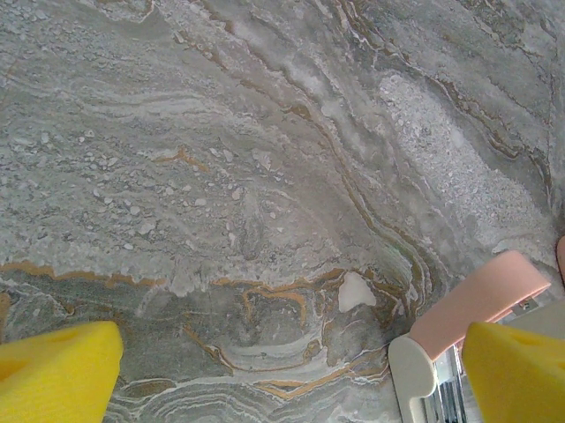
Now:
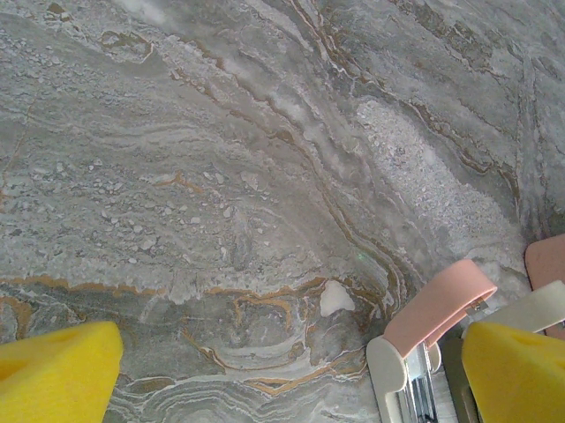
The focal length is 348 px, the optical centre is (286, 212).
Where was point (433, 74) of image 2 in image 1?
[461, 49]
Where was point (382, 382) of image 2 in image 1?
[407, 386]
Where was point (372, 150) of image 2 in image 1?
[395, 129]
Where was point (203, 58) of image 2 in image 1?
[210, 20]
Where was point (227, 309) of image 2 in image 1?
[235, 303]
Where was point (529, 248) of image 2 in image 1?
[561, 241]
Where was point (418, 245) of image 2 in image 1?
[445, 235]
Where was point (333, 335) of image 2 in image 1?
[352, 333]
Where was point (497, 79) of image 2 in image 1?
[529, 57]
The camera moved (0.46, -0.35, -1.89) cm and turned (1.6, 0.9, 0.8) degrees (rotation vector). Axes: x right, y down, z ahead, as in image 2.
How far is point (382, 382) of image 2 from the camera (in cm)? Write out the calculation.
Match in image 1: (407, 386)
Lens distortion: small
With the camera's turn undone = (407, 386) rotated by (-1.6, -0.9, -0.8) degrees = (405, 396)
Shift in x = 405 − 382 = 23 px
Pixels from centre = 405 − 286 = 119 px
Depth = (focal length × move right − pixels from centre × move ahead) / shift = (348 × 0.46 − 119 × (-1.89)) / 23 = (160.08 − (-224.91)) / 23 = 384.99 / 23 = 16.7 cm
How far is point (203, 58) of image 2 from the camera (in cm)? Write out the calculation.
Match in image 1: (210, 20)
Lens distortion: small
With the camera's turn undone = (210, 20) rotated by (-1.6, -0.9, -0.8) degrees = (203, 33)
Shift in y = 33 − 58 = -25 px
Pixels from centre = 33 − 212 = -179 px
Depth = (focal length × move down − pixels from centre × move ahead) / shift = (348 × (-0.35) − (-179) × (-1.89)) / (-25) = (-121.8 − 338.31) / (-25) = -460.11 / (-25) = 18.4 cm
